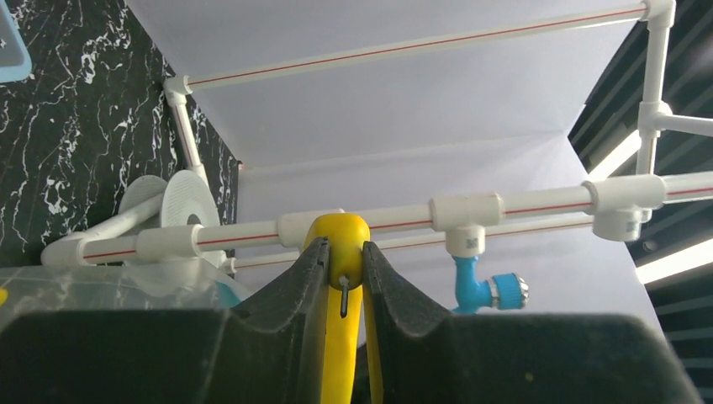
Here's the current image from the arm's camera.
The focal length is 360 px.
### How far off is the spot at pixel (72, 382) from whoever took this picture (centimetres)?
3.0

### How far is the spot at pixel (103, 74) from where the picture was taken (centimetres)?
51.7

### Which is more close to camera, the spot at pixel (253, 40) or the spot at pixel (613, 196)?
spot at pixel (613, 196)

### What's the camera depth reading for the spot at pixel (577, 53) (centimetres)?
82.9

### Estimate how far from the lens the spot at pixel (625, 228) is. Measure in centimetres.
33.6

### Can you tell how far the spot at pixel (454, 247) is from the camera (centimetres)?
35.2

